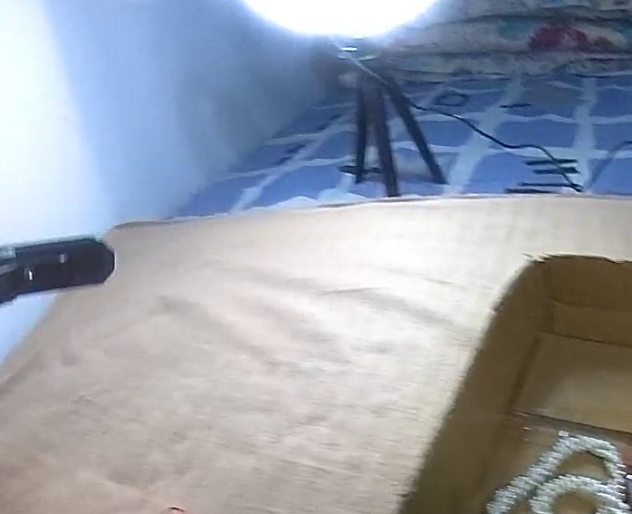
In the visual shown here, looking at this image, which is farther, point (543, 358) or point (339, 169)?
point (339, 169)

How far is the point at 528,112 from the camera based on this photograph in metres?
0.836

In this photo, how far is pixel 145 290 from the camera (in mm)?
622

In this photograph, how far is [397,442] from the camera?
1.065ft

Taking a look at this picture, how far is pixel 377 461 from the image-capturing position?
31.6 centimetres

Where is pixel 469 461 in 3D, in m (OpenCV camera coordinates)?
(0.077, 0.103, 0.261)

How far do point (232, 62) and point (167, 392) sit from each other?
738 millimetres

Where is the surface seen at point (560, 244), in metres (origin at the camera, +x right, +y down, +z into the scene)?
(0.209, -0.017, 0.454)

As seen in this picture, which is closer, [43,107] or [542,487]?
[542,487]

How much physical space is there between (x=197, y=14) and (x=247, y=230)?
502 mm

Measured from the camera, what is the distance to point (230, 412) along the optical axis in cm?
39.9

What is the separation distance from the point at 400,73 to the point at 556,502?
41.08 inches

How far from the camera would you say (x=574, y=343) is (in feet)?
1.119

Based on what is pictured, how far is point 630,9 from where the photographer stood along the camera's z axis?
864 mm

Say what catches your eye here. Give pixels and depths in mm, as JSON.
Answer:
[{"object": "tan cloth", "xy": [275, 402], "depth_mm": 392}]

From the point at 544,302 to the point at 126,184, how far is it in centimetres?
66.1

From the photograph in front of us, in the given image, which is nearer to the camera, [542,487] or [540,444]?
[542,487]

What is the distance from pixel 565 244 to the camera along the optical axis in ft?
1.480
